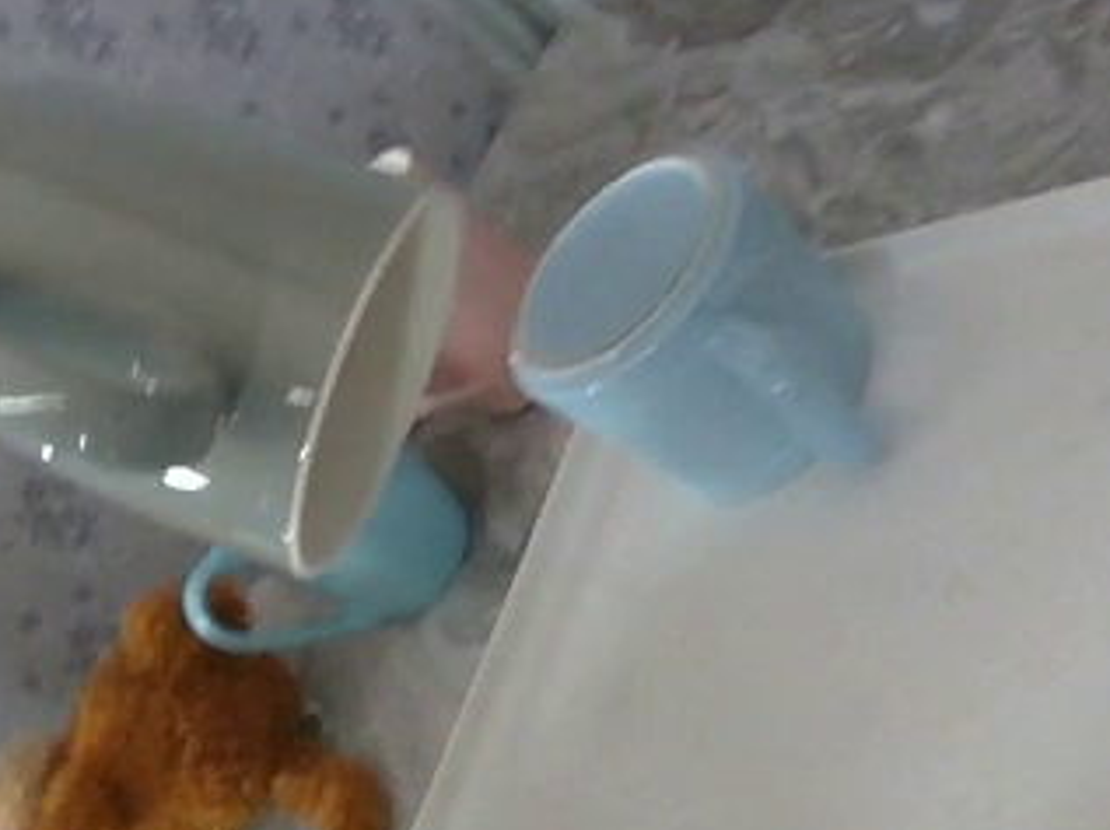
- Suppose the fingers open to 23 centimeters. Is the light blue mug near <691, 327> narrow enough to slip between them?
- yes
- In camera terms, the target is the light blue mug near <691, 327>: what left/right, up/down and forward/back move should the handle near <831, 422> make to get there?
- 4.3 centimeters to the left; 2.9 centimeters up; 0.1 centimeters back
